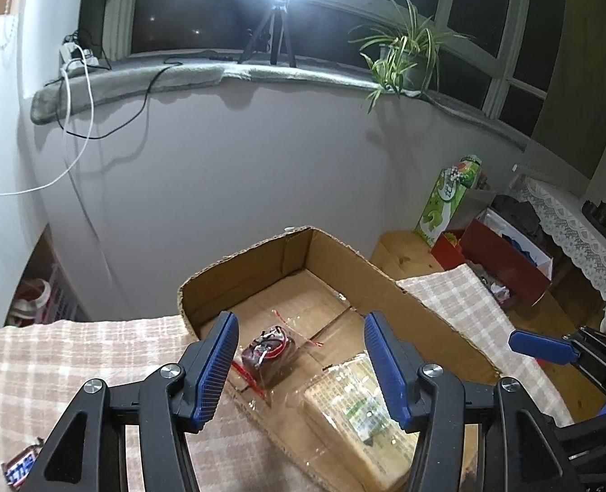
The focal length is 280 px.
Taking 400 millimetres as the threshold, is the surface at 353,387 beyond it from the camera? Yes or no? no
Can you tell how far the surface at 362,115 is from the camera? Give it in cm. 58 centimetres
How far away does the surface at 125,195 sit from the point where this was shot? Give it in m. 0.52 metres
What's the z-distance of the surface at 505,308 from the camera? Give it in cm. 63 centimetres
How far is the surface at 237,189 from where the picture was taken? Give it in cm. 61 centimetres
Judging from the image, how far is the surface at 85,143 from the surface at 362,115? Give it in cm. 60 centimetres
